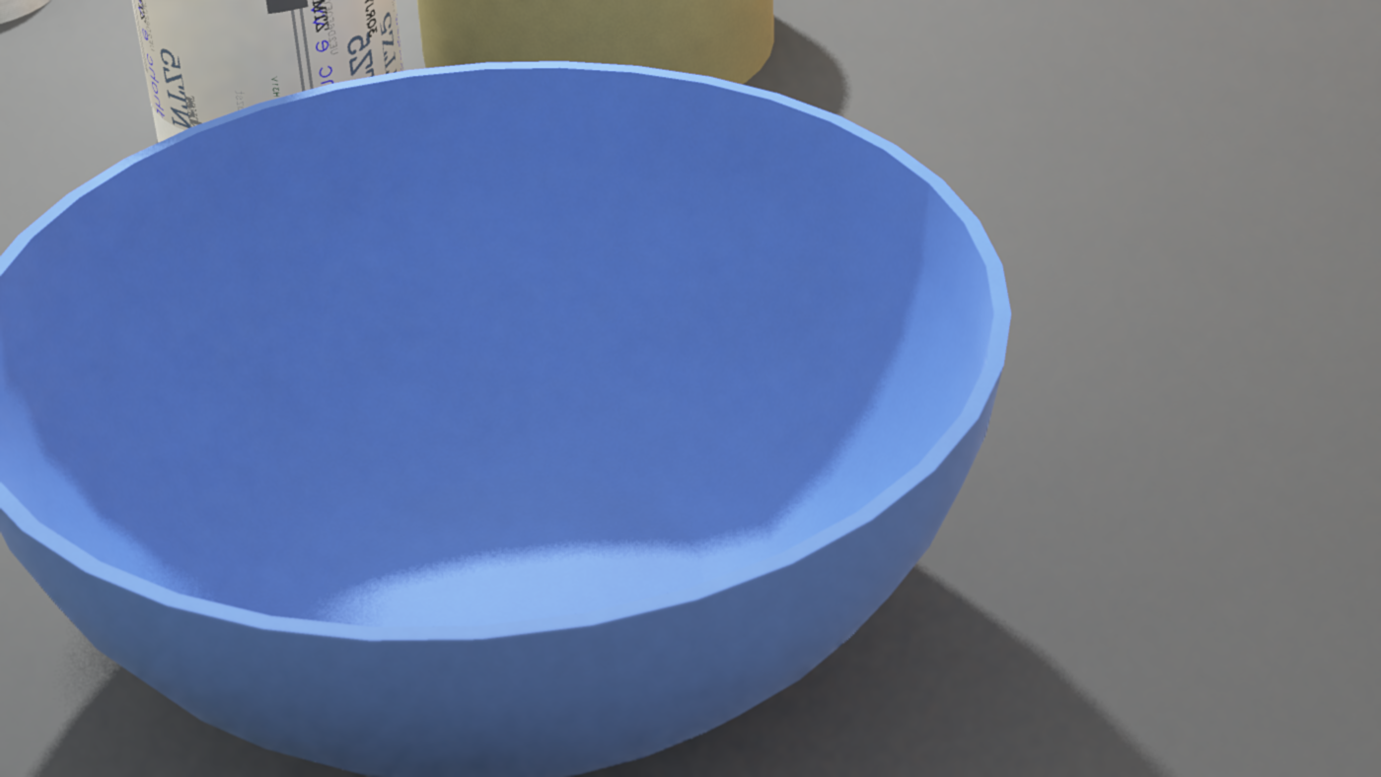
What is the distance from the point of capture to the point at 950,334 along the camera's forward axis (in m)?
0.436

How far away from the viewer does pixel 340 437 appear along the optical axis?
19.11 inches

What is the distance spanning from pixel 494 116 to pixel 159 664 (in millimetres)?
173

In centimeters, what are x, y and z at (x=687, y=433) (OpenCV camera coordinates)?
(-0.1, 0.9, 48.6)

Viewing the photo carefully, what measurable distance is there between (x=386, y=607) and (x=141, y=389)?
0.067 m

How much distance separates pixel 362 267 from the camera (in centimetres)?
49.5

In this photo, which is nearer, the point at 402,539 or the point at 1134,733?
the point at 1134,733

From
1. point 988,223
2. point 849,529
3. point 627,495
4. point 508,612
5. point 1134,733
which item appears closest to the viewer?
point 849,529

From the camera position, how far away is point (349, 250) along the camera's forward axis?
0.494m

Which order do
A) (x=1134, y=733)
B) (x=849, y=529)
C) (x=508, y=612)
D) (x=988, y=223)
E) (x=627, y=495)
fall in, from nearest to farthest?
1. (x=849, y=529)
2. (x=1134, y=733)
3. (x=508, y=612)
4. (x=627, y=495)
5. (x=988, y=223)

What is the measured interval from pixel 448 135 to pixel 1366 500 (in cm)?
20.9

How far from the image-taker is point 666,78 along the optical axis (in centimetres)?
48.5

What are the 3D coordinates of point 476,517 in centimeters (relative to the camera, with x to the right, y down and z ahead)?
(-4.4, 2.7, 47.4)

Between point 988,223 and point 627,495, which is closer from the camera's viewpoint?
point 627,495

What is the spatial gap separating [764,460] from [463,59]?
20.3 centimetres

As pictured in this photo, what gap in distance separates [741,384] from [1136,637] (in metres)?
0.099

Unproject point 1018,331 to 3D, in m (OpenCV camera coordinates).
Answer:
(0.076, -0.013, 0.533)

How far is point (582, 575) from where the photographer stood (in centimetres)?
45.7

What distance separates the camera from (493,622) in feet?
1.464

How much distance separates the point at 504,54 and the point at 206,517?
20.2cm

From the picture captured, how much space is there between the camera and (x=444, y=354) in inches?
19.62

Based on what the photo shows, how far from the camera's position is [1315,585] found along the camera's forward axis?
1.491ft
